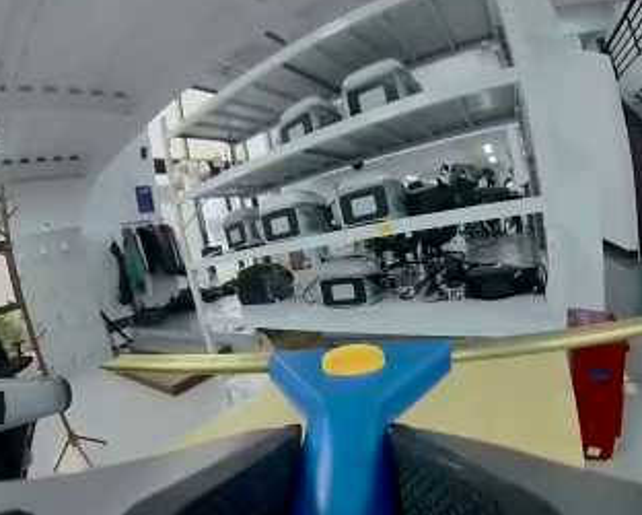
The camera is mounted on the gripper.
I need to know: is the spot at (140, 384) over 100 cm from the camera? Return a boolean.
true
Ranking the spot at (414, 287) and the spot at (299, 42) by distance from the camera, which comes out farther?
Probably the spot at (414, 287).
Say which is more distant from the camera: the spot at (221, 275) or the spot at (439, 272).
The spot at (221, 275) is deeper.
What's the camera depth reading for the spot at (299, 200)? Roughly is fine.
149 cm or so.
